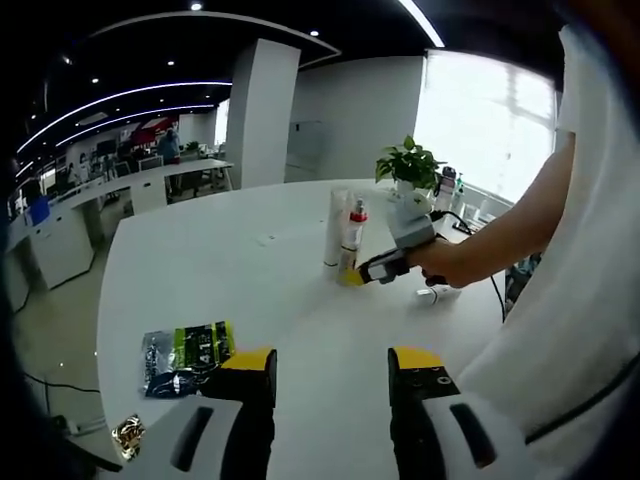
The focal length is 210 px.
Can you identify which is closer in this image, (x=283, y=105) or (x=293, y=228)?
(x=293, y=228)

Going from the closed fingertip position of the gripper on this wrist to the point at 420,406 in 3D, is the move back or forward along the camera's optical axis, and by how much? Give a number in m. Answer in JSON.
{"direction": "back", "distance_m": 0.070}

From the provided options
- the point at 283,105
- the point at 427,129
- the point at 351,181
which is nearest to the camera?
the point at 351,181

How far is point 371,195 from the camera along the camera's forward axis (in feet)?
3.706

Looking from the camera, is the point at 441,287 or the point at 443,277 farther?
the point at 441,287

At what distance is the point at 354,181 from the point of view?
1468 mm

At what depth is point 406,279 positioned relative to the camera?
45.6cm

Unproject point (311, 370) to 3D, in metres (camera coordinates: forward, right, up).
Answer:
(0.246, -0.024, -0.153)

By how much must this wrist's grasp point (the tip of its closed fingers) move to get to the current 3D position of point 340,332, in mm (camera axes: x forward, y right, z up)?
(186, 19, -71)

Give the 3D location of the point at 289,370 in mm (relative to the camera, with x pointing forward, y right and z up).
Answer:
(242, -52, -152)

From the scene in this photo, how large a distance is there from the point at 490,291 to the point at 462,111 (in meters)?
2.365

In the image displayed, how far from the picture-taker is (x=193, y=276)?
1.213 feet

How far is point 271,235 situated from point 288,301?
0.264 m

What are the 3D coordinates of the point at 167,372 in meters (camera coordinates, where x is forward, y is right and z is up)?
(0.186, -0.217, -0.159)

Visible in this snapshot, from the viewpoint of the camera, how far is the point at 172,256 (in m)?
0.415

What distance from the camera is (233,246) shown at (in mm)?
493

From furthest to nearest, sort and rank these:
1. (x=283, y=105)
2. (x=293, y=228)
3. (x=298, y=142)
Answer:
(x=298, y=142) > (x=283, y=105) > (x=293, y=228)

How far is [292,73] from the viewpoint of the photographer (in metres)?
2.072

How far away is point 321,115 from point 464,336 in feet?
11.479

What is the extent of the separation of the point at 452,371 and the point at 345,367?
16.9cm

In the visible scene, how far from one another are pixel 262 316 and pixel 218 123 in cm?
621.4

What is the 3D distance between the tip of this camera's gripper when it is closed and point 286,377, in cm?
16.0

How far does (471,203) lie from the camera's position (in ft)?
6.164

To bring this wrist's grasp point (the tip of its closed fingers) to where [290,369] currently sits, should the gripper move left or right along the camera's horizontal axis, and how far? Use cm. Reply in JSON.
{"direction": "left", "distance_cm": 4.8}

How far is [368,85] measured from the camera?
2.223 meters

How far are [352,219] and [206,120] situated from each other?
21.376ft
